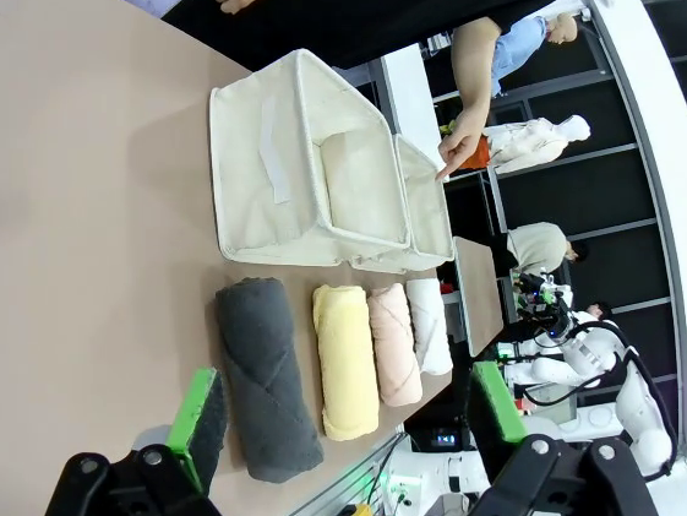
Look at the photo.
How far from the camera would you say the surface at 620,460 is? Somewhere near 8.6 cm.
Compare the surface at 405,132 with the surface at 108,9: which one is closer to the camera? The surface at 108,9, I think.
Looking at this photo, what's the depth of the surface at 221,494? Depth: 39.9 cm.
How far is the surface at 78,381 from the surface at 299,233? Close to 25.5 cm.
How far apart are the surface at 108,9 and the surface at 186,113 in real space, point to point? About 15.3 cm, straight-line.
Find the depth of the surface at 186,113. Looks like 46.7 cm.
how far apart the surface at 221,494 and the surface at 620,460 Roughly 41.5 cm in a straight line.
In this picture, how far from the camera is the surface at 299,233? Close to 45.0 cm.
